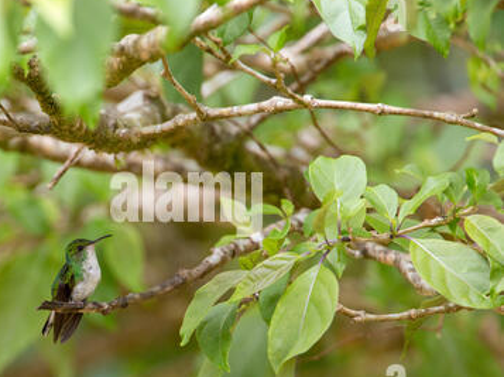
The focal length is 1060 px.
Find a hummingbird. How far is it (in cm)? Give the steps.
Location: (74, 285)
Opposite edges: (54, 342), (89, 240)
Size in pixels = √((89 − 54)² + (342 − 240)²) = 108 px
Actual size ≈ 7.9 cm
Depth = focal length × actual size / size in pixels = 1060 × 7.9 / 108 = 77.5 cm
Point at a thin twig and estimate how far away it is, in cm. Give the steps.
Location: (182, 274)
Opposite edges: (38, 308), (307, 215)
Size in pixels = √((307 − 38)² + (308 − 215)²) = 285 px
Actual size ≈ 20.9 cm
Depth = focal length × actual size / size in pixels = 1060 × 20.9 / 285 = 77.7 cm
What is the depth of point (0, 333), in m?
1.088
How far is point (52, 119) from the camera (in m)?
0.713
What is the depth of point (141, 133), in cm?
77.9
